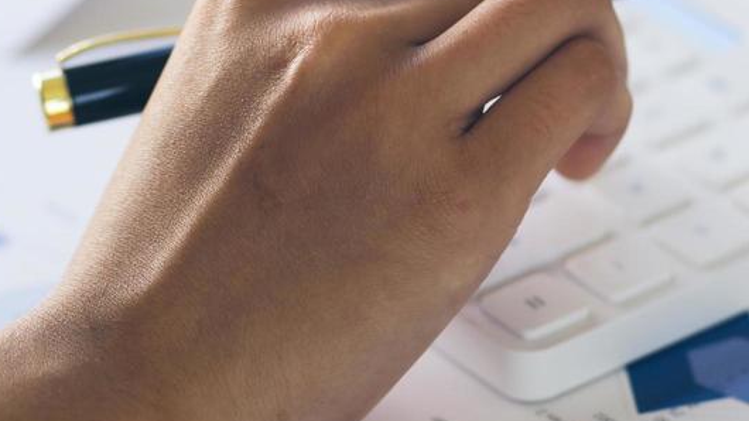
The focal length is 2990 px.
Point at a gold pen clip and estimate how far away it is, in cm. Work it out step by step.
Position in the image: (71, 51)
Opposite edges: (38, 106), (177, 24)
Size in the image = √((177 − 38)² + (106 − 24)²) = 161 px
True size ≈ 2.7 cm
Distance = focal length × true size / size in the image = 2990 × 2.7 / 161 = 50.1 cm
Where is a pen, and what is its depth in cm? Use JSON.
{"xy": [142, 67], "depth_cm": 51.4}
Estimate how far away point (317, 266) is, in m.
0.48
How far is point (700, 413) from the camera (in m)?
0.50
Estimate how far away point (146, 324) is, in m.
0.47
